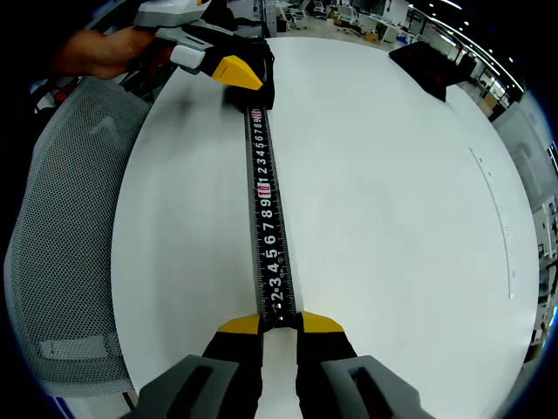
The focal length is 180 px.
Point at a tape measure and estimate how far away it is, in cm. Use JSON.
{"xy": [275, 294], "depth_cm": 11.0}
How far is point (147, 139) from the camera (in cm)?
19.0
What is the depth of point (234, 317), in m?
0.12
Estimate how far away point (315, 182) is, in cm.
15.7
